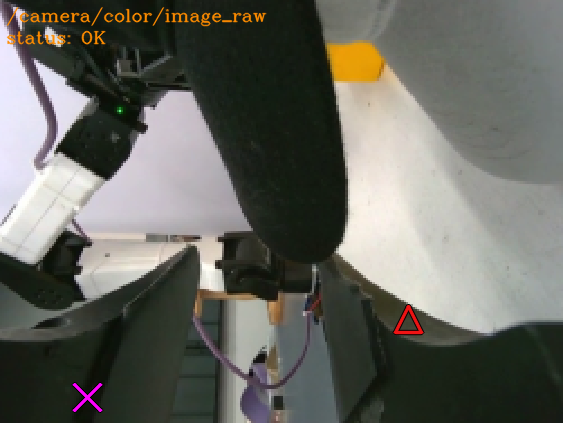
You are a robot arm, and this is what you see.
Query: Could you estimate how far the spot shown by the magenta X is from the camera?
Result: around 6.2 centimetres
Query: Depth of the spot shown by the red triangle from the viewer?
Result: around 7.9 centimetres
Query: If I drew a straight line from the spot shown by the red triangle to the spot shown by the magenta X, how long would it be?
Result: around 6.3 centimetres
